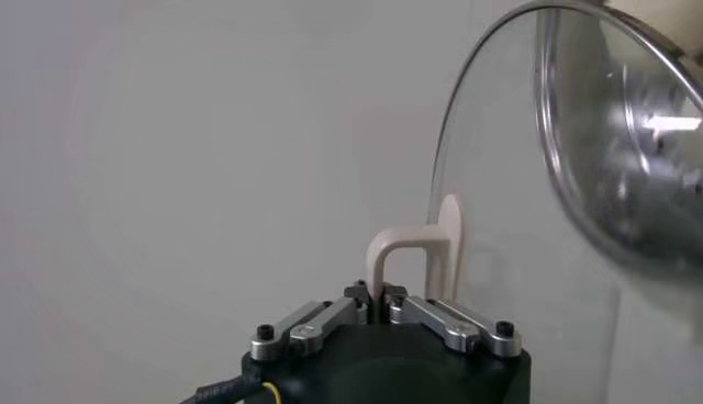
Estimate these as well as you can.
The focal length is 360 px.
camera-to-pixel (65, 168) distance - 61.1 centimetres
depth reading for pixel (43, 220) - 64.3 centimetres
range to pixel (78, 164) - 60.4 centimetres
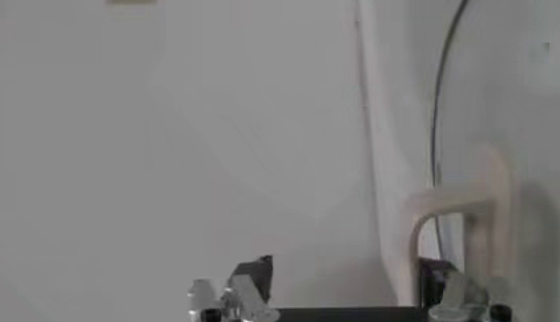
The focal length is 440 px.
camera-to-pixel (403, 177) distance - 44.3 centimetres
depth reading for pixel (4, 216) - 63.0 centimetres
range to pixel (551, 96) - 17.3 centimetres
